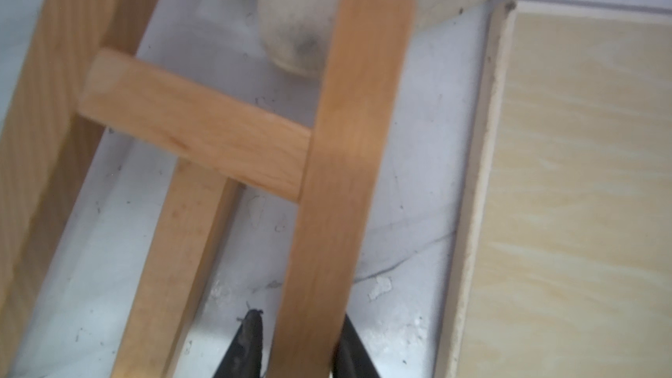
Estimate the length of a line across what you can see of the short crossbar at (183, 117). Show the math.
Real span ≈ 6.1 cm
Edges: (87, 78), (304, 167)
Span in pixels = √((304 − 87)² + (167 − 78)²) = 235 px
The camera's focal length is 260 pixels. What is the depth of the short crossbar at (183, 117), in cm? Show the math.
Depth = focal length × real span ÷ span in pixels = 260 × 6.1 ÷ 235 = 6.7 cm
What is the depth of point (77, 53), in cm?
6.9
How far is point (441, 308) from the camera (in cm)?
10.0
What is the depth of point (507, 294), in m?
0.096
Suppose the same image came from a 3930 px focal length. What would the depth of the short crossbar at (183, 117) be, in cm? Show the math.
Depth = focal length × real span ÷ span in pixels = 3930 × 6.1 ÷ 235 = 102.0 cm
